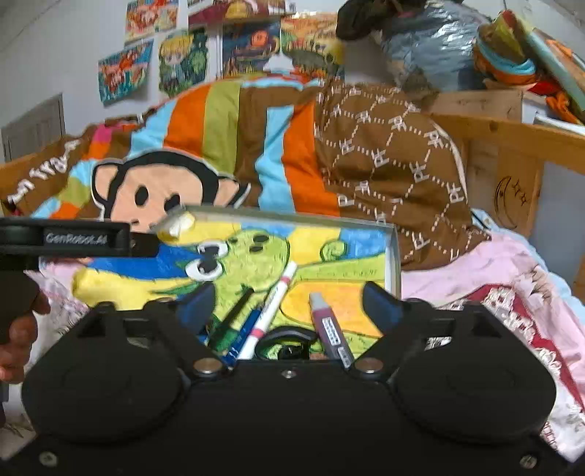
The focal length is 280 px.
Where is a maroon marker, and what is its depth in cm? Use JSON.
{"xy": [328, 329], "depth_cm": 22.1}
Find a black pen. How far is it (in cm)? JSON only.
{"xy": [233, 315], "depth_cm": 26.2}
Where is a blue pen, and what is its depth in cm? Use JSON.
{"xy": [244, 337], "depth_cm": 23.2}
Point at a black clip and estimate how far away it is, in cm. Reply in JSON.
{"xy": [289, 341], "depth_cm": 22.8}
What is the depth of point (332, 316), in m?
0.24
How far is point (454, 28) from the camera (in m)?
0.57
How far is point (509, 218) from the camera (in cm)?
40.3
